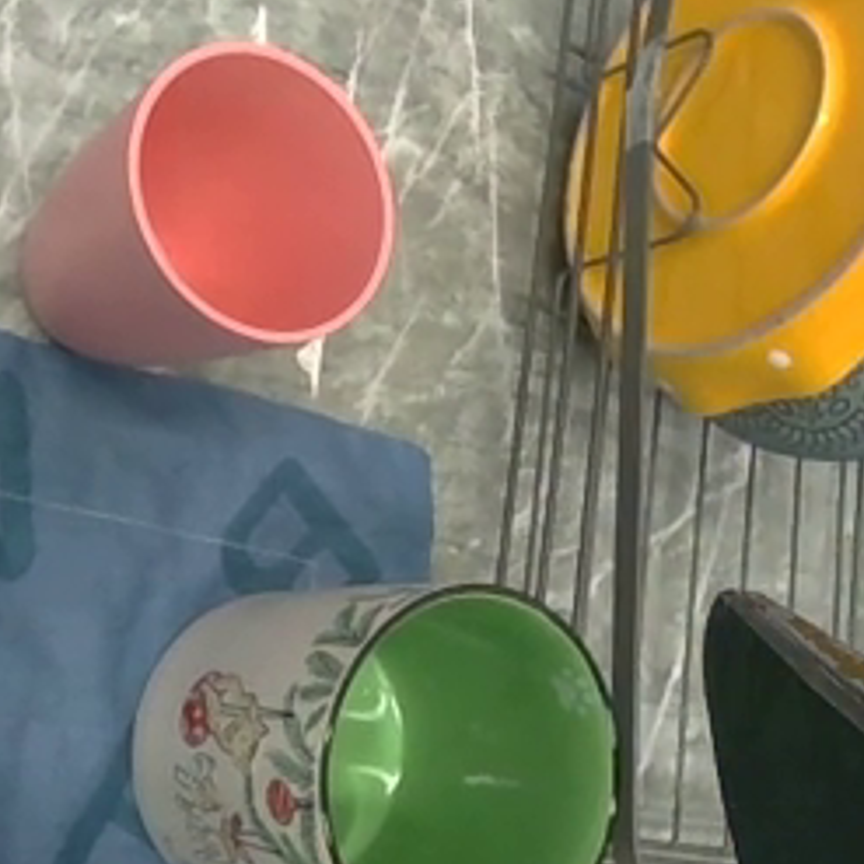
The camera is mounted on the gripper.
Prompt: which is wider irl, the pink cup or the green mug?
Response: green mug

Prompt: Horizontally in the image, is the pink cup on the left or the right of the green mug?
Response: left

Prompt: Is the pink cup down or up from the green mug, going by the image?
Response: up

